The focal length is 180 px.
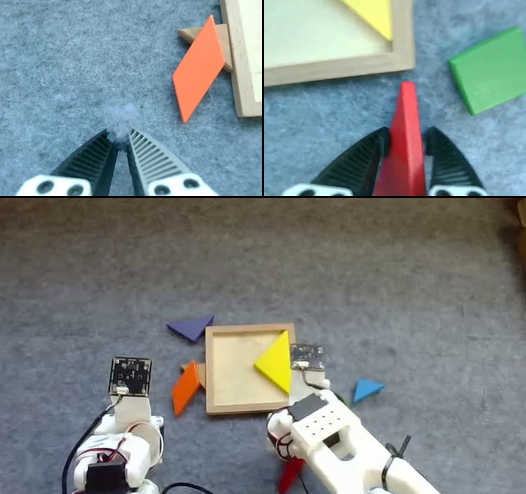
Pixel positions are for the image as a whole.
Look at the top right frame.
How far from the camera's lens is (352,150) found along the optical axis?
98 millimetres

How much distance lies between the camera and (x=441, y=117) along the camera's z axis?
0.426ft

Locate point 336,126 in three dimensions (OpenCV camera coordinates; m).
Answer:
(-0.045, 0.020, 0.133)

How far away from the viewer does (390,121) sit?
5.16 inches

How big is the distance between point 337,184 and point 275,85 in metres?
0.086

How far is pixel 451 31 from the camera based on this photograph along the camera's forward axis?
110mm

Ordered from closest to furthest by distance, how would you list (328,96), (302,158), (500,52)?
1. (500,52)
2. (328,96)
3. (302,158)

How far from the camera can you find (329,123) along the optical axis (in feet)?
0.436

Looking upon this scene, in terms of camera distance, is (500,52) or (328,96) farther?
(328,96)

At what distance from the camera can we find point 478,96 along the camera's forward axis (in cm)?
11.2

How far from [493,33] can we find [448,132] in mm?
70

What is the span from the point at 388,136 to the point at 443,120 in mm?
40

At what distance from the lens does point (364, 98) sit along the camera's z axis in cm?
12.5

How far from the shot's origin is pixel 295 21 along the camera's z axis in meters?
0.109

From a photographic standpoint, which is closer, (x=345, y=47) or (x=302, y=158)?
(x=345, y=47)

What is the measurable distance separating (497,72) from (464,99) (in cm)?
2.4

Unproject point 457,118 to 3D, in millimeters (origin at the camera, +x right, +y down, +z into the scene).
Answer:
(40, 15, 130)
